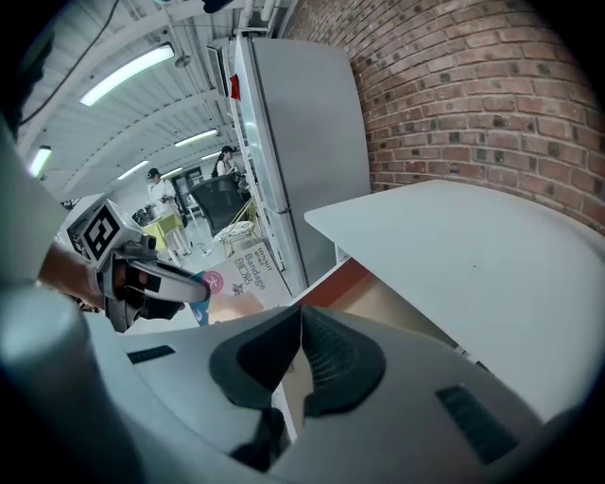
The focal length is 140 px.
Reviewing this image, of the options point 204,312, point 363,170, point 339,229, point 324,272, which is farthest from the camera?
point 324,272

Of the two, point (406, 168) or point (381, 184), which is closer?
point (406, 168)

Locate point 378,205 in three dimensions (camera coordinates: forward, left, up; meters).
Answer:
(0.282, -0.173, 0.073)

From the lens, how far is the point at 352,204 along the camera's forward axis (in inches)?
12.46

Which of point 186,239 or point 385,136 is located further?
point 186,239

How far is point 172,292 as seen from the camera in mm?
128

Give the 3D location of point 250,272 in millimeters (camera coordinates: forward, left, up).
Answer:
(181, 64, -44)

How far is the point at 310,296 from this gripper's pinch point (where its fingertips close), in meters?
0.270

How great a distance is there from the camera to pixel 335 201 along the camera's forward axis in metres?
0.699

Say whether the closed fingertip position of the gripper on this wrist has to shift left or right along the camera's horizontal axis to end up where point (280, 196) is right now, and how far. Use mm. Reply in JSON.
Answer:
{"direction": "left", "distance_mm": 71}

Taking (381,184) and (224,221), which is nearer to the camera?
(381,184)

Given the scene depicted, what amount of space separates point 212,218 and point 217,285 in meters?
1.553

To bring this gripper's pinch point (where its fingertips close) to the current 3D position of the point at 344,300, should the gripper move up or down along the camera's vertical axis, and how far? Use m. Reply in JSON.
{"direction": "down", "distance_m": 0.120}

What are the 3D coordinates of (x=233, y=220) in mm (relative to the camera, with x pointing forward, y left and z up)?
(1500, 730, 206)

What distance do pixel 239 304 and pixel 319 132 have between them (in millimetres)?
691

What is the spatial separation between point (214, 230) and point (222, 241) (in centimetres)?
47.6

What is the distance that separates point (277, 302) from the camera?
0.180m

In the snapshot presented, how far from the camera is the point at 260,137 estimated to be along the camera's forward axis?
47.5 cm

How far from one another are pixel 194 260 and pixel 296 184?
2536 millimetres

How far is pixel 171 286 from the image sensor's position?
128 mm

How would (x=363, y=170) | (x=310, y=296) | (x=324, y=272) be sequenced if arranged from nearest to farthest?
(x=310, y=296)
(x=363, y=170)
(x=324, y=272)

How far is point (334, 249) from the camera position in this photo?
808 mm

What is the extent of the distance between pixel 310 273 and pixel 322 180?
0.505 m

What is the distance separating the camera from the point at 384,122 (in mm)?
544

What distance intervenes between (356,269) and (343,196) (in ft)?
1.521

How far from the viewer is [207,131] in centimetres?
312.8

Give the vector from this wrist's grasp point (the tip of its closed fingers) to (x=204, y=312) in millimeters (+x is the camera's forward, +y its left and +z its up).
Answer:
(48, 115, -42)
